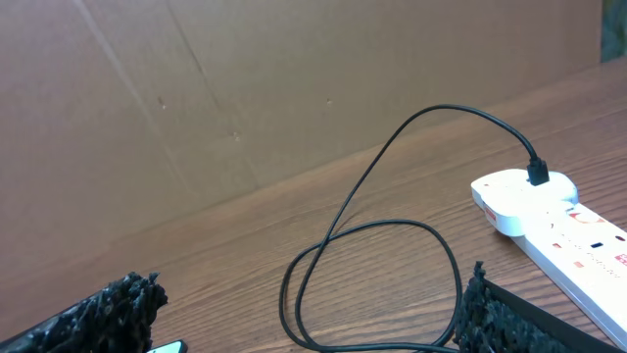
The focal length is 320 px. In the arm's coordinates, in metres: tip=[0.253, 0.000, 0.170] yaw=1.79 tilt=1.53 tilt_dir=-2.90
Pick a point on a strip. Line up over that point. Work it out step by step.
Strip: pixel (574, 240)
Where the gripper would land: below the picture
Offset right in the picture ≈ 0.165 m
Offset up in the picture ≈ 0.136 m
Picture right, in the arm's axes = (cos(yaw), sin(yaw)) = (cos(1.79), sin(1.79)) = (-0.217, 0.976)
Picture up, in the arm's axes = (-sin(yaw), cos(yaw)) = (-0.976, -0.217)
Move = offset right × picture right + offset up × picture up = 0.165 × (-0.217, 0.976) + 0.136 × (-0.976, -0.217) = (-0.169, 0.132) m
Target = tip + move = (0.253, 0.000) + (-0.169, 0.132) = (0.084, 0.132) m
Distance to move = √((-0.169)² + 0.132²) = 0.214 m
Lined up already (within 0.02 m)? 0.214 ≥ 0.02, so no
